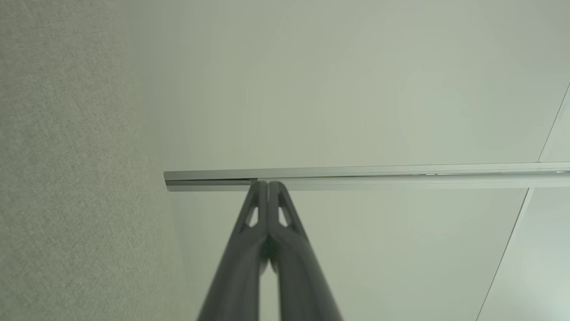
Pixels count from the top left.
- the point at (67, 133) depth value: 21.1 cm
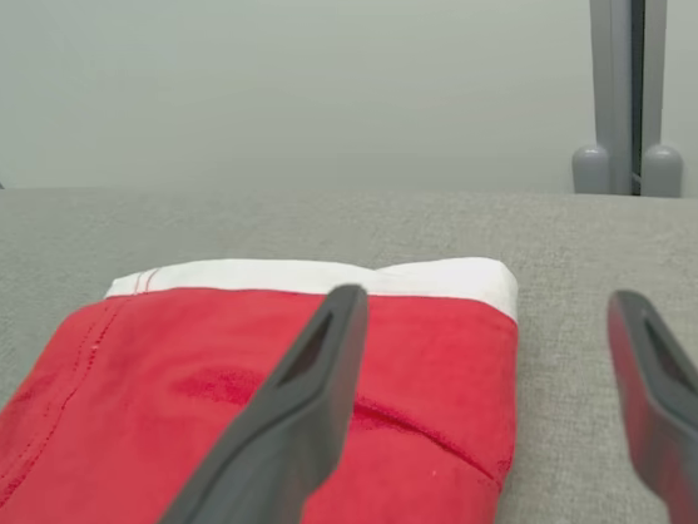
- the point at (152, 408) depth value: 20.5 cm
